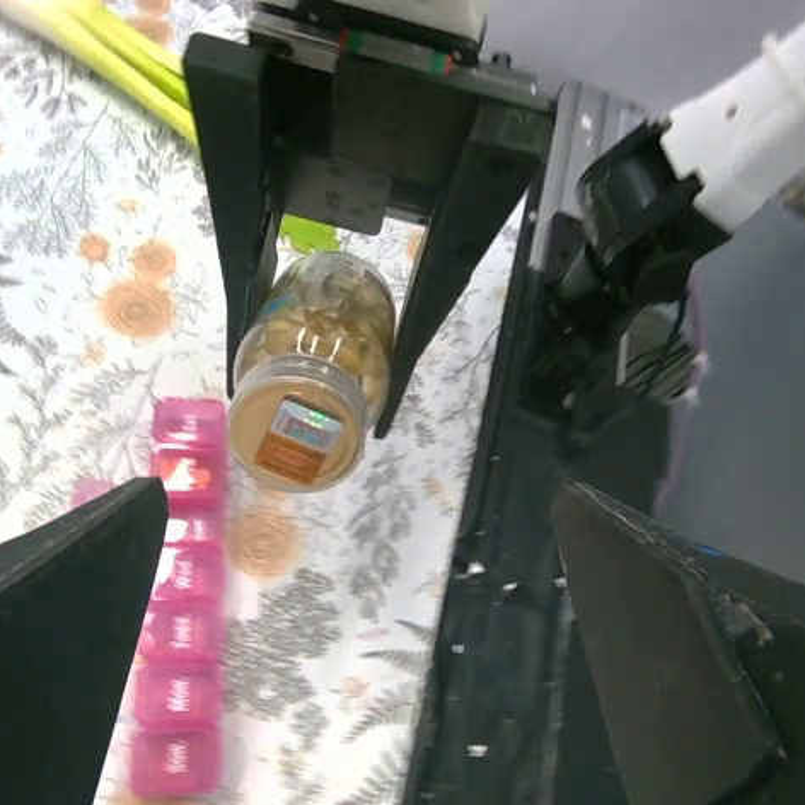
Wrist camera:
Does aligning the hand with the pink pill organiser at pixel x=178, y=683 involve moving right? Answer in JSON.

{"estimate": false}

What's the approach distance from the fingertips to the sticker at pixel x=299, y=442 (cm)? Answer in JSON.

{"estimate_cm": 3.1}

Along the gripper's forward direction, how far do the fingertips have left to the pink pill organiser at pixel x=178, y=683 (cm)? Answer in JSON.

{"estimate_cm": 2.1}

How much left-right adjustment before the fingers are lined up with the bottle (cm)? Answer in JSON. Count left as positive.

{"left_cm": 1.4}

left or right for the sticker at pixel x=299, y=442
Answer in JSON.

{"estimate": "left"}

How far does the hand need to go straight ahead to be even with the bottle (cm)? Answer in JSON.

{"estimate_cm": 5.7}

